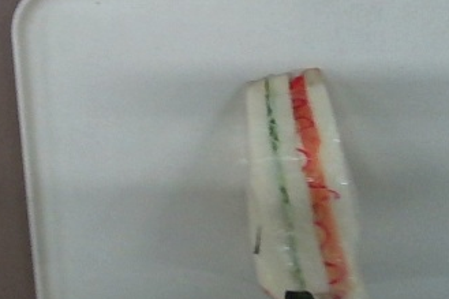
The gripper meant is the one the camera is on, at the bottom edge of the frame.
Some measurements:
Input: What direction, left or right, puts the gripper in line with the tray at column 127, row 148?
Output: Left.
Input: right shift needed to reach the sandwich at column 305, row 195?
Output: Yep.
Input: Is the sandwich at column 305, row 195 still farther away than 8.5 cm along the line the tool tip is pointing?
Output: Yep.
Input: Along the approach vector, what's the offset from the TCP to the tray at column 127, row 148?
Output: Around 8.0 in.
